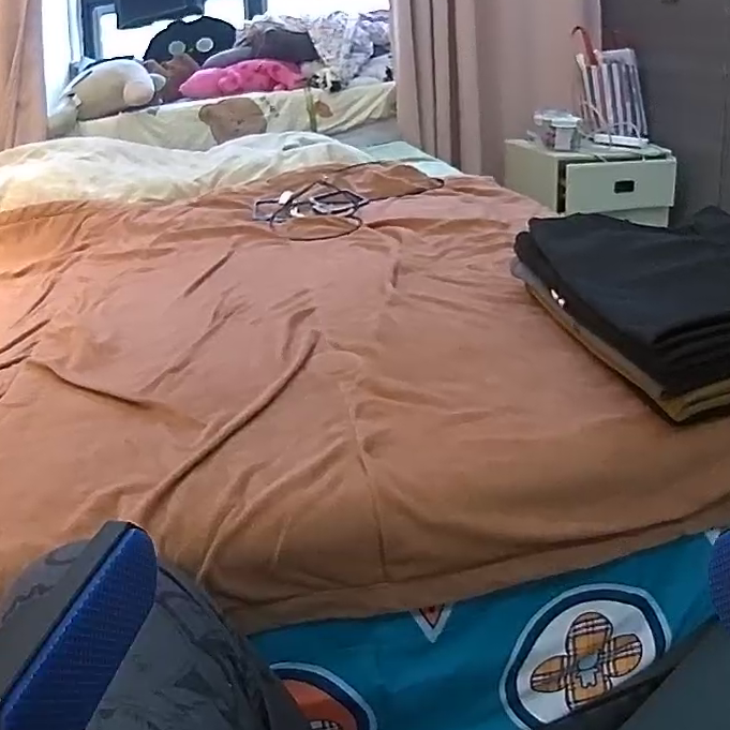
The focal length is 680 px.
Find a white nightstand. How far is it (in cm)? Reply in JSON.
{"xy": [611, 181], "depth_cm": 211.5}
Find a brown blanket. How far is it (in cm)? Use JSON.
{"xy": [361, 423], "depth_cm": 54.4}
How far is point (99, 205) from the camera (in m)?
1.16
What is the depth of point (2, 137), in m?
1.60
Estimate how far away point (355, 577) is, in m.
0.48
